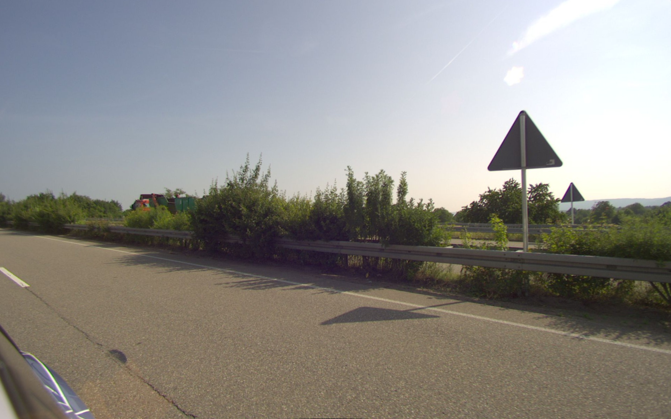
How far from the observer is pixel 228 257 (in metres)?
11.9

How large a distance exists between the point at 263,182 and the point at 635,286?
9136 mm

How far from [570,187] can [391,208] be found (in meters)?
15.9

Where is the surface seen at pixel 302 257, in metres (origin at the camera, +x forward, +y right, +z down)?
(9.74, -0.79, 1.33)

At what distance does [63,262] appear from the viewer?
11.2 metres

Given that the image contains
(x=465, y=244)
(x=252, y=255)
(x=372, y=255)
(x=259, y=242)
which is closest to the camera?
(x=465, y=244)

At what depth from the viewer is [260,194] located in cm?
1115

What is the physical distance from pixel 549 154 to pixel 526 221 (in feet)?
3.89

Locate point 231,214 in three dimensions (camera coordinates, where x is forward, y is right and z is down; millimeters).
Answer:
(11518, -3260, 194)

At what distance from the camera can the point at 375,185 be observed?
25.8 ft

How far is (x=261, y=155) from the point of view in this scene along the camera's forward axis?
39.4ft

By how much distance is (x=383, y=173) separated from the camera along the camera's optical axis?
846 centimetres

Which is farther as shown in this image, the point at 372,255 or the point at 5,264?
the point at 5,264

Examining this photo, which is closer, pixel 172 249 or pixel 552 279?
pixel 552 279

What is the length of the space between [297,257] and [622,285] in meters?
6.94

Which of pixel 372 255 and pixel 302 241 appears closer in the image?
pixel 372 255

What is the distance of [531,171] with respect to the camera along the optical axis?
623 cm

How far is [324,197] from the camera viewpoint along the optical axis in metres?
9.21

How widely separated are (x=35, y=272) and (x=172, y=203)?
74.0 ft

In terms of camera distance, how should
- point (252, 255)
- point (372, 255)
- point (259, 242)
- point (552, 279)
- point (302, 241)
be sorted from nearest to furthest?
1. point (552, 279)
2. point (372, 255)
3. point (302, 241)
4. point (259, 242)
5. point (252, 255)

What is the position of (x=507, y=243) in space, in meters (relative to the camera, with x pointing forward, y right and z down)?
(6.36, 3.23, 0.62)

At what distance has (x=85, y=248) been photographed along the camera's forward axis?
16.1 metres

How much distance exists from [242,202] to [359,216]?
185 inches
